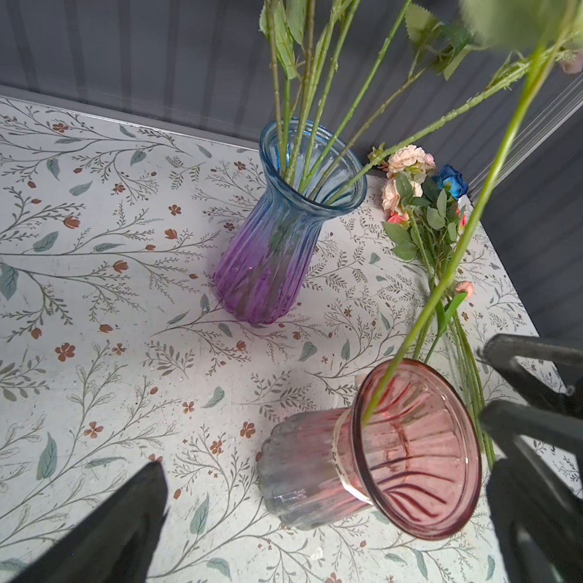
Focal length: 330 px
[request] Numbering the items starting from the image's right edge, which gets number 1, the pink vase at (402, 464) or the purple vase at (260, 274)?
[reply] the pink vase
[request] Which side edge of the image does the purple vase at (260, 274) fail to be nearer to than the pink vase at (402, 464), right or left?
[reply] right
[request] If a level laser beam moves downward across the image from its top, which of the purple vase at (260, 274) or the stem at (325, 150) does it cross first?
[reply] the stem
